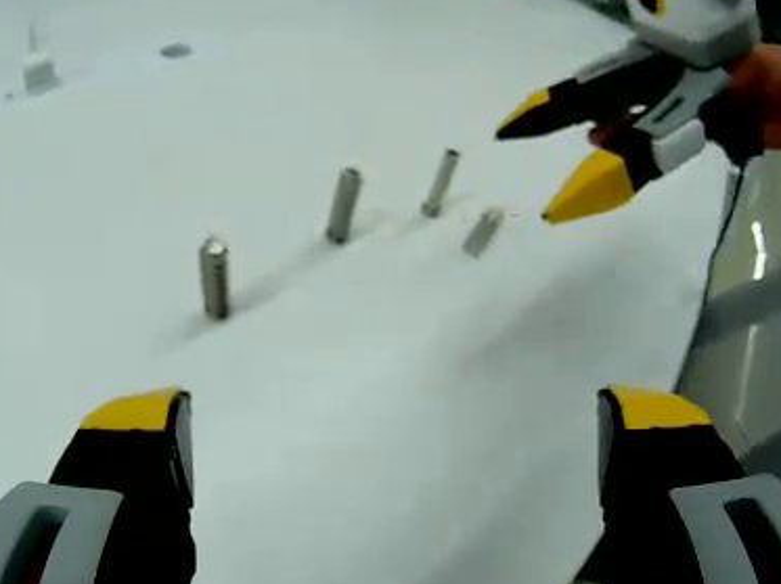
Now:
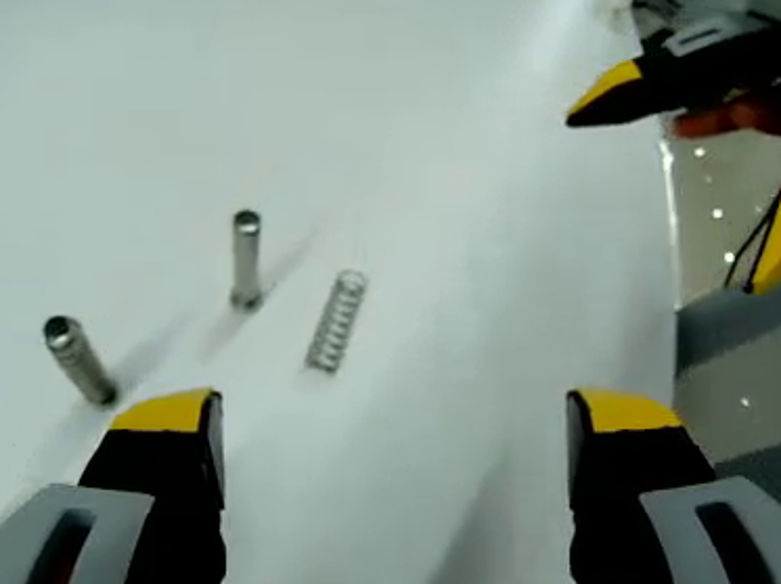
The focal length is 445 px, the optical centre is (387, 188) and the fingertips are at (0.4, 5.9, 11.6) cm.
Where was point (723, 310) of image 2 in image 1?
[734, 300]
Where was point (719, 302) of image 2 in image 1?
[736, 292]
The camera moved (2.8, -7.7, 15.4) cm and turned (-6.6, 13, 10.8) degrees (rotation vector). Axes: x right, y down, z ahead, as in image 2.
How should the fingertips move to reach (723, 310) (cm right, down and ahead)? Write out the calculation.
Match in image 1: (734, 300)
Lens distortion: too large to triangulate
Depth: about 23.6 cm
Right of the camera: about 23.3 cm
Down from the camera: about 8.5 cm
Offset = (right, down, depth) - fingertips = (23.3, 8.5, 23.6) - (0.4, 5.9, 11.6) = (22.9, 2.6, 12.0) cm
Between the fingers? no
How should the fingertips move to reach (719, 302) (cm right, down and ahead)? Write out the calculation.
Match in image 1: (736, 292)
Lens distortion: too large to triangulate
Depth: about 24.2 cm
Right of the camera: about 23.3 cm
Down from the camera: about 8.0 cm
Offset = (right, down, depth) - fingertips = (23.3, 8.0, 24.2) - (0.4, 5.9, 11.6) = (22.9, 2.1, 12.6) cm
Between the fingers? no
